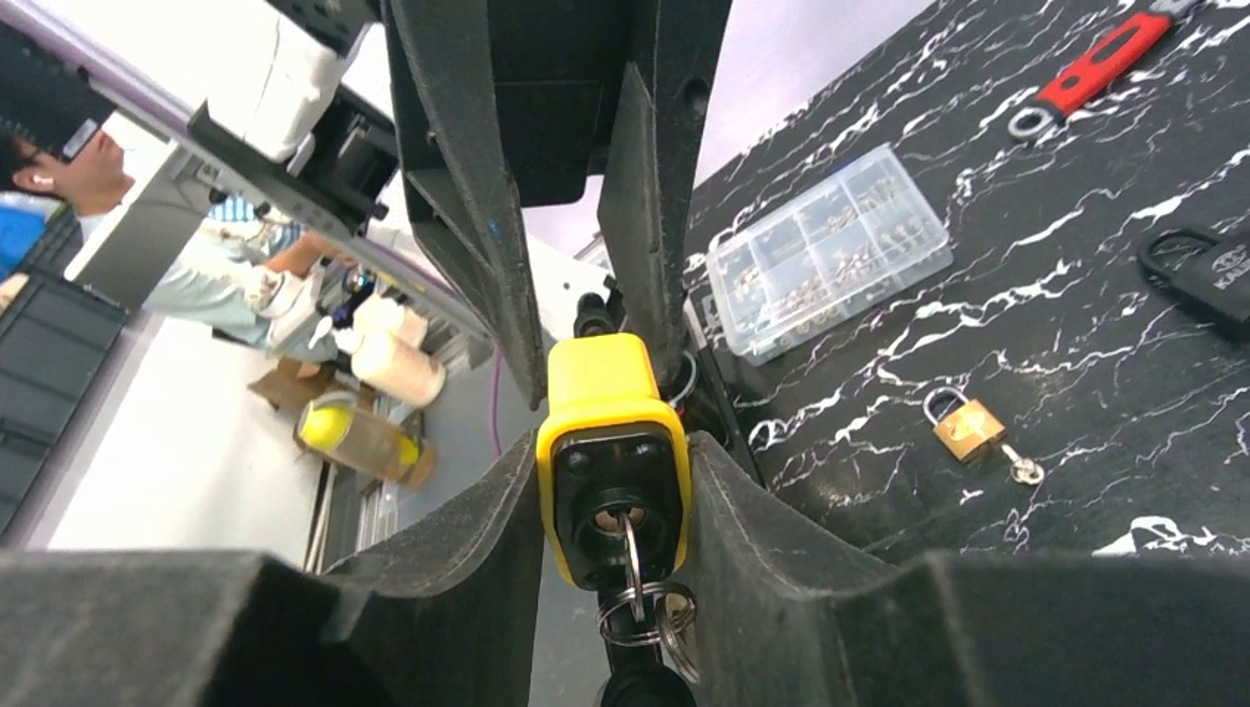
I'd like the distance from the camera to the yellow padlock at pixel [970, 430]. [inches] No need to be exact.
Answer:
17 inches.
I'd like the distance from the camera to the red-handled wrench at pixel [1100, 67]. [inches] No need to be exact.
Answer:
20 inches.
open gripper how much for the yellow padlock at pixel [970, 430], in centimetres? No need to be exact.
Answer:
4 centimetres.
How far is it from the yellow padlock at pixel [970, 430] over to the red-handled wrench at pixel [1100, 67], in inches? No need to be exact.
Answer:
13 inches.
